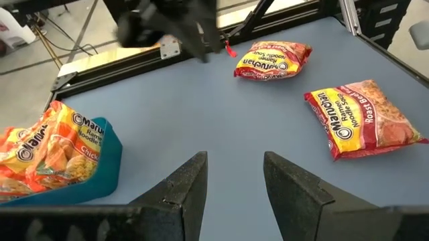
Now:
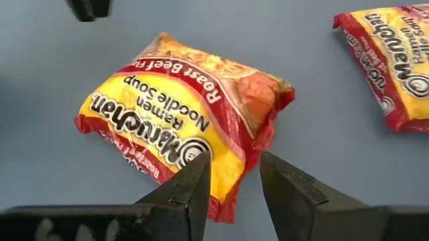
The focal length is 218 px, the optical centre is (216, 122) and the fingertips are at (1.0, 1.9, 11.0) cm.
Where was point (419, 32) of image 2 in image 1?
[344, 103]
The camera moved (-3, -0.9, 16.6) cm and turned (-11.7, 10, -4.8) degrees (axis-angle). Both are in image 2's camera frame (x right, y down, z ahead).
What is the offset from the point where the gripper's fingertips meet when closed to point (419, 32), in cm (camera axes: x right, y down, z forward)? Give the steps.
In image 1: (344, 103)
Lens distortion: small
With the camera's turn undone = (344, 103) rotated by (11.7, -10, 4.8) degrees = (303, 69)
Shift in x = 303 − 419 = -116 px
Pixels from centre = 303 − 216 = 87 px
Depth = (focal length × move right − pixels from centre × move ahead) ÷ shift = (218 × (-3) − 87 × 16.6) ÷ (-116) = (-654 − 1444.2) ÷ (-116) = -2098.2 ÷ (-116) = 18.1 cm
Right of the camera ≈ 17.0 cm
Down from the camera ≈ -7.5 cm
From the fingertips = (right, down, depth) − fingertips = (17.0, -7.5, 18.1) − (1.0, 1.9, 11.0) = (16.0, -9.4, 7.1) cm
Between the fingers? no
